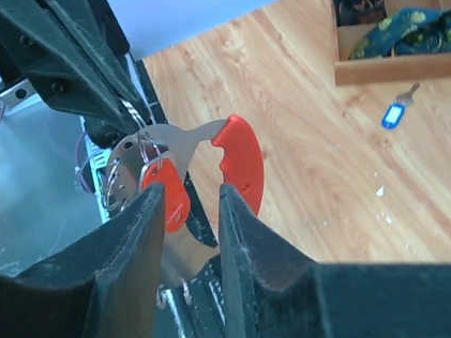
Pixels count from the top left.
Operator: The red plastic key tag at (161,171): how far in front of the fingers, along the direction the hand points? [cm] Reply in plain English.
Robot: Projected onto the approach axis, the distance from the fingertips to the red plastic key tag at (161,171) comes to 3.1 centimeters.
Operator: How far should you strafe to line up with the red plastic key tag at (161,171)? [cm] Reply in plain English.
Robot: The TCP must translate sideways to align with the red plastic key tag at (161,171), by 1.5 centimeters left.
